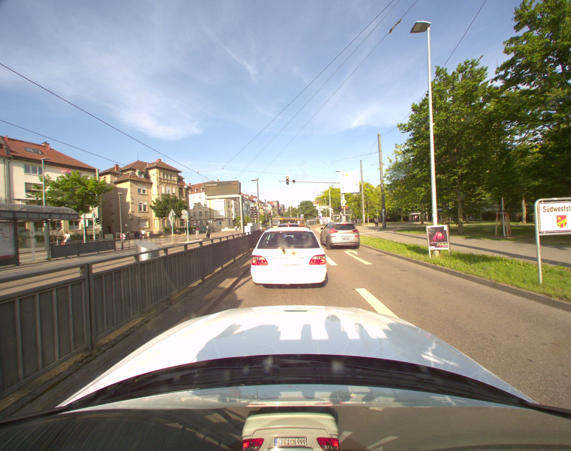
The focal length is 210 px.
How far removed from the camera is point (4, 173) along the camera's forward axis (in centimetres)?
3041

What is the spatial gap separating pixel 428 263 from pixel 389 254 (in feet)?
9.31

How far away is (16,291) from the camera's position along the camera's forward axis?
6074mm

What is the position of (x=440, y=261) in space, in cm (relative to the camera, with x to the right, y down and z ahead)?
(491, 118, 693)

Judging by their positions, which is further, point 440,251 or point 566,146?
point 566,146

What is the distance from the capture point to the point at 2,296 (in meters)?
5.65

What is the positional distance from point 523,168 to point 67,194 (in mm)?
43363

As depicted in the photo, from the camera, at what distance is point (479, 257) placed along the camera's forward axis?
6880mm

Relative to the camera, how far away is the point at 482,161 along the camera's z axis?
14581 mm

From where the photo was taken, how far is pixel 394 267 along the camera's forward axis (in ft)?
23.4

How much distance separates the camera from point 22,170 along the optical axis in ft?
105

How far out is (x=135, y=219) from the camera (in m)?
46.0

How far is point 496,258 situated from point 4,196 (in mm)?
52587

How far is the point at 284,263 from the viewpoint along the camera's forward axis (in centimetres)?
460

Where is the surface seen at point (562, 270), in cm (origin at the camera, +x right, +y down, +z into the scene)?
(644, 107, 504)

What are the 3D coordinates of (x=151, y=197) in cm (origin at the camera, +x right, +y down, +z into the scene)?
(-3169, -600, 4908)

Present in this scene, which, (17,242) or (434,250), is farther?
(17,242)

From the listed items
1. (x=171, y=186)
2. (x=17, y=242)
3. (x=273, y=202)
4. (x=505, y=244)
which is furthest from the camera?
(x=171, y=186)

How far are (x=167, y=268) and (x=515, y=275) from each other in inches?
292

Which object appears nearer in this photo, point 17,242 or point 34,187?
point 17,242

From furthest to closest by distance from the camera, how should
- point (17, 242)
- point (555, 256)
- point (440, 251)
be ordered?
point (17, 242) > point (440, 251) > point (555, 256)

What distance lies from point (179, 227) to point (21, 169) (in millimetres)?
26552

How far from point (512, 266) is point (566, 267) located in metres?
1.08
